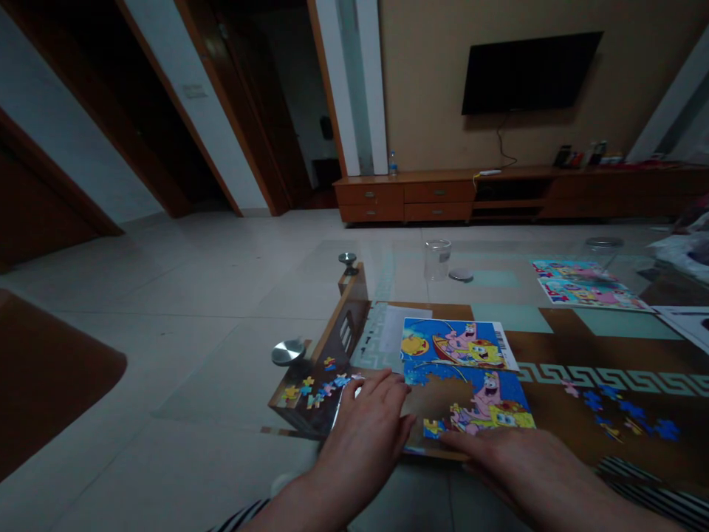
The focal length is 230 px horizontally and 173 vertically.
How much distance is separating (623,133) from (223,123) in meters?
2.742

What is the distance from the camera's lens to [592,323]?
1.126ft

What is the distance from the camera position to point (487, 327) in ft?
1.204

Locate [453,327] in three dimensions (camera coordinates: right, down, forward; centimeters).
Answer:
(17.0, 13.8, 37.7)

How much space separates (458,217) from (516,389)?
1.523m

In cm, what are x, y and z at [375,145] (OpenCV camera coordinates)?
(15.8, -117.1, 166.1)

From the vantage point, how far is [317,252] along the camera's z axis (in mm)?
1570

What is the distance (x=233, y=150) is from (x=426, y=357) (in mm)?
2395

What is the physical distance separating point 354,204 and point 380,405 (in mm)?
1614

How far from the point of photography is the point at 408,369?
32.3cm

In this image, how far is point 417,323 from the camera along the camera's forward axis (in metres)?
0.397

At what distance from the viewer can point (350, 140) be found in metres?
1.688

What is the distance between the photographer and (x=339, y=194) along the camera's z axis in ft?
5.363

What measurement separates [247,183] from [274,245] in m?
0.903

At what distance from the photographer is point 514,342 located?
656 millimetres

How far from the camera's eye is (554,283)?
0.442 metres

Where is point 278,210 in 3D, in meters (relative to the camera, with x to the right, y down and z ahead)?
(-0.764, -0.759, 2.456)

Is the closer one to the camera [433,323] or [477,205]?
[433,323]

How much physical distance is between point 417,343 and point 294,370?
0.787 feet
